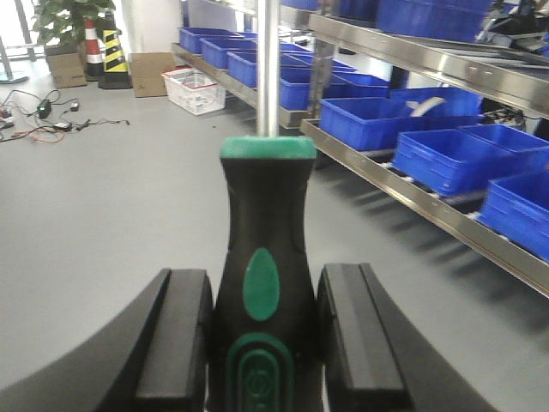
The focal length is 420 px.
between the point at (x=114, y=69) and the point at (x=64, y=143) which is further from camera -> point at (x=114, y=69)
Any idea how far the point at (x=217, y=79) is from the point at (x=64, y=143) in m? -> 1.13
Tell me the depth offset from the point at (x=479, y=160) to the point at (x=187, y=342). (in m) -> -1.60
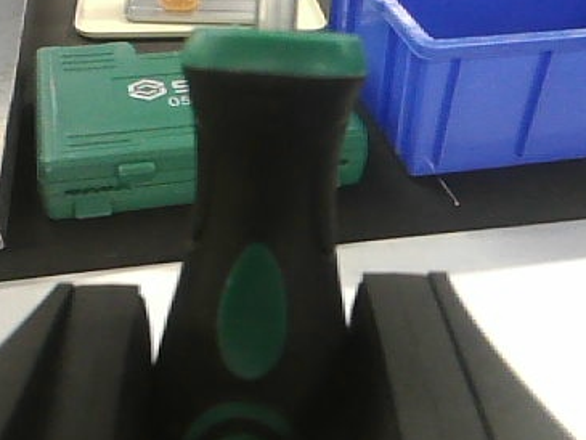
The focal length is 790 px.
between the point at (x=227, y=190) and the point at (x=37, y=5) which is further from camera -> point at (x=37, y=5)
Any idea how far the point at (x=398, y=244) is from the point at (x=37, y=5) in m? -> 0.72
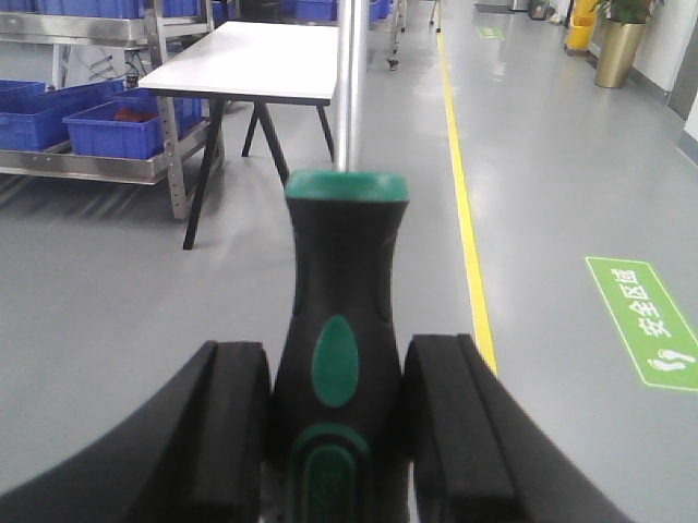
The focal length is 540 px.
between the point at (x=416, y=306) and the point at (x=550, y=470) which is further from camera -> point at (x=416, y=306)
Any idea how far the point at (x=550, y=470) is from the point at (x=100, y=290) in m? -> 2.09
